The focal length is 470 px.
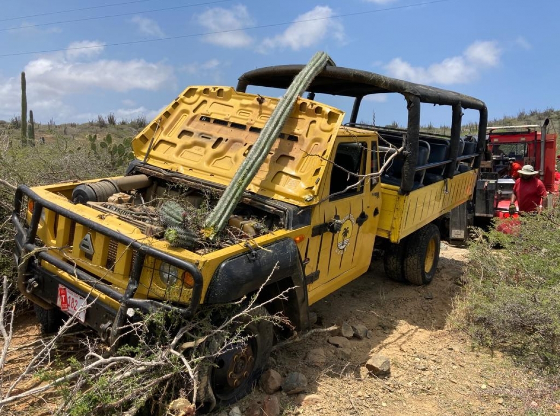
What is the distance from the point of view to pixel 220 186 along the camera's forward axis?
4352 millimetres

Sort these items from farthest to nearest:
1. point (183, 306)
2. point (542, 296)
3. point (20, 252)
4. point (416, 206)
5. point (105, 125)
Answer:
1. point (105, 125)
2. point (416, 206)
3. point (542, 296)
4. point (20, 252)
5. point (183, 306)

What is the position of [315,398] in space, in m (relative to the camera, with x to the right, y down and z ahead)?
(0.28, 1.53, 3.76)

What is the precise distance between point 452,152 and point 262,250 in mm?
4209

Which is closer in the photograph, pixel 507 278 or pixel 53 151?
pixel 507 278

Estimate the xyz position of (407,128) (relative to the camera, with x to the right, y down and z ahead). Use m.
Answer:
(1.44, -0.90, 5.29)

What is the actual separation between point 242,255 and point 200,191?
4.86 ft

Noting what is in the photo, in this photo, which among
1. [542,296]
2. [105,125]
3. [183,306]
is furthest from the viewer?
[105,125]

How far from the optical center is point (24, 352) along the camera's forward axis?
3.92 m

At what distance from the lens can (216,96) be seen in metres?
5.32

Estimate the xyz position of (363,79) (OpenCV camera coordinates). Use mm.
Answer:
(979, -1497, 5473)

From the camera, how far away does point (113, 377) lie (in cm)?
289

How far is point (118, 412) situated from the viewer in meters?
2.92

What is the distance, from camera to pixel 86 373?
2.76 m

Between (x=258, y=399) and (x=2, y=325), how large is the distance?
1895 millimetres

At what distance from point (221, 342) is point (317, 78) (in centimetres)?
409

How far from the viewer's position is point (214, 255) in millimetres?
3078

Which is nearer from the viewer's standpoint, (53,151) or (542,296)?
(542,296)

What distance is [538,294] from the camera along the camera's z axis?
4902 millimetres

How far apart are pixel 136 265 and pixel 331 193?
203 centimetres

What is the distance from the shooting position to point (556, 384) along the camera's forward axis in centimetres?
412

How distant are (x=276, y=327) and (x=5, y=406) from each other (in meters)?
2.15
